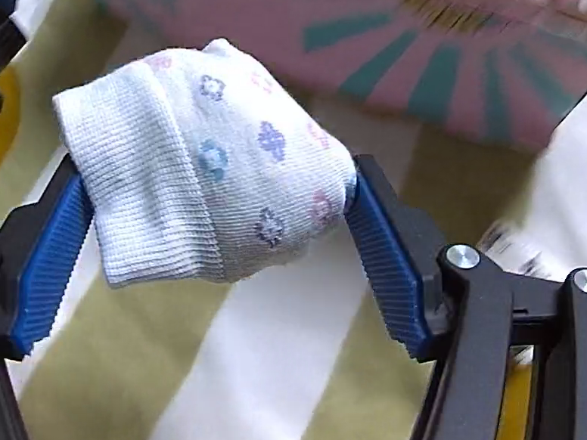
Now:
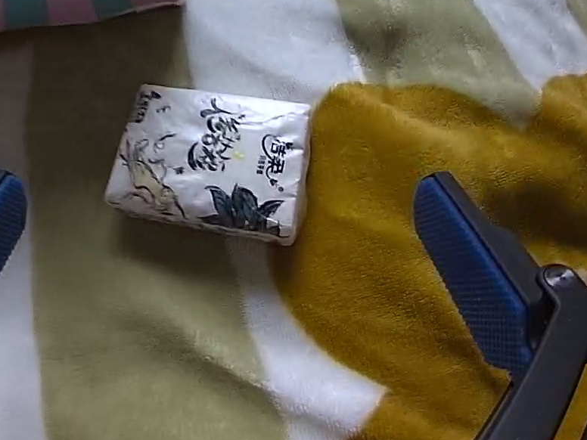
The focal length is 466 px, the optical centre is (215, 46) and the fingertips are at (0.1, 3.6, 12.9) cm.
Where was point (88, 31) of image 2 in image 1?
[467, 141]
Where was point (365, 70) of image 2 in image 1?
out of view
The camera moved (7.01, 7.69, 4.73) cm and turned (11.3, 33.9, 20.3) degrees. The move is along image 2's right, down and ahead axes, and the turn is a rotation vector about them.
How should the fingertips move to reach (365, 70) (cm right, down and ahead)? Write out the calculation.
Same point in image 1: out of view, so can't triangulate
Depth ≈ 18.7 cm
Right of the camera ≈ 6.3 cm
Down from the camera ≈ 1.0 cm
From the fingertips = (right, down, depth) − fingertips = (6.3, 1.0, 18.7) − (0.1, 3.6, 12.9) = (6.2, -2.6, 5.8) cm
If I closed now, would that point be between the fingertips? no
